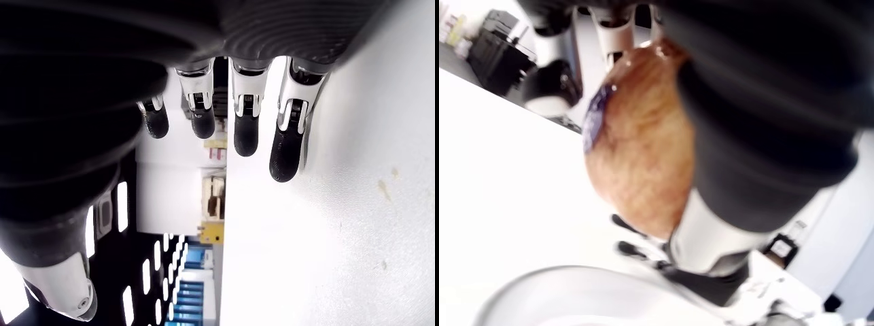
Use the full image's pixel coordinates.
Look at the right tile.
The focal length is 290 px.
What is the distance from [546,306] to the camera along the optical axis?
11.2cm

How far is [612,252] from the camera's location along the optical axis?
256 mm

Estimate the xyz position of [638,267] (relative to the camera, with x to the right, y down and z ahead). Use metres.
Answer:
(-0.016, 0.099, 0.260)

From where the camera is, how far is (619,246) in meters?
0.261

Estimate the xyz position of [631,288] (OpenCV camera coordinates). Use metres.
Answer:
(-0.014, 0.074, 0.155)

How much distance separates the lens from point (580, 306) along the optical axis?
5.07 inches

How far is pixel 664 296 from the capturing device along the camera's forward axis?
16.7 cm

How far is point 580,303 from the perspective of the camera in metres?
0.129

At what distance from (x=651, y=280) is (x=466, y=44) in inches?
236.87

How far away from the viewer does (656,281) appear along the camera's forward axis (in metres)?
0.254

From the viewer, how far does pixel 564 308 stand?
121 mm

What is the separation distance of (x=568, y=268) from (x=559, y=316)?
0.092 ft
